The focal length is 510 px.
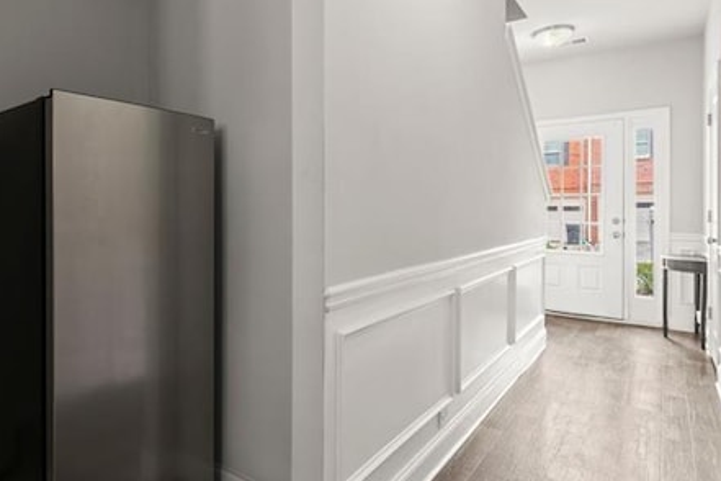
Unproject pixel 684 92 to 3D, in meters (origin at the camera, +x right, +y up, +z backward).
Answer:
(2.75, 1.28, -4.67)

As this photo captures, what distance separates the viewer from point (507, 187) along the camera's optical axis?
3092 millimetres

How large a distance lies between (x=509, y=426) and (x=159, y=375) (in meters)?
1.77

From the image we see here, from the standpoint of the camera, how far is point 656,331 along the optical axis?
4.66 meters

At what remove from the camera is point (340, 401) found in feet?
4.89

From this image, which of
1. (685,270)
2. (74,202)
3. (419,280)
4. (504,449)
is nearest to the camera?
(74,202)

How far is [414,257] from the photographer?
6.25ft

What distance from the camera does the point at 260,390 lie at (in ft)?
5.83

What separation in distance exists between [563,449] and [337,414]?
135cm

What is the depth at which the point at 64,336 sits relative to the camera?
1.28 metres

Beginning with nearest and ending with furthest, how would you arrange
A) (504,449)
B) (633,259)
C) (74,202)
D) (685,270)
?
1. (74,202)
2. (504,449)
3. (685,270)
4. (633,259)

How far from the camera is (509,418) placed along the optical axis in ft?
8.86

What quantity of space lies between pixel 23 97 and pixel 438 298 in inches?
68.1

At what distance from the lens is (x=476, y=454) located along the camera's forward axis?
7.57 feet

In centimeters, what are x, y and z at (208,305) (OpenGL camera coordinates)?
(-53, -22, -172)

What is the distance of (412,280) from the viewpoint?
1878mm

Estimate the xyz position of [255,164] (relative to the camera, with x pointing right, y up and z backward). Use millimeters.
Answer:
(-372, 268, -1757)

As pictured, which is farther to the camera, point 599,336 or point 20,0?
point 599,336

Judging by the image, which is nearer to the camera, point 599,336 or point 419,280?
point 419,280

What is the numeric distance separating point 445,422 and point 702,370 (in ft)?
7.33

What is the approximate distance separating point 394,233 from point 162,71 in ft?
3.87

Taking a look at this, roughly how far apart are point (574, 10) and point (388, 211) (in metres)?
3.11

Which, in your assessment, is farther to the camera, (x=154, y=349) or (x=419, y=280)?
(x=419, y=280)
